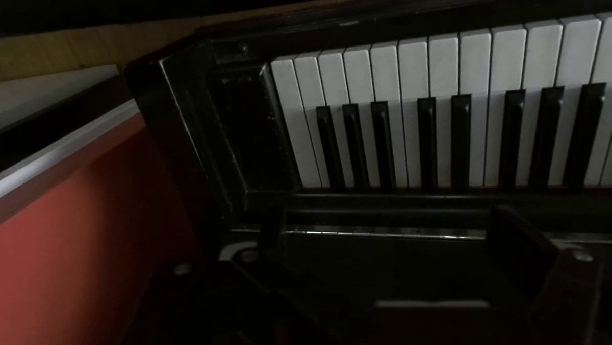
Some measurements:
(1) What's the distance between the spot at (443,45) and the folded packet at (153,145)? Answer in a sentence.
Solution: I can't tell, because I don't see any folded packet.
(2) Where in the image can you see any keys?
Solution: (443,64)
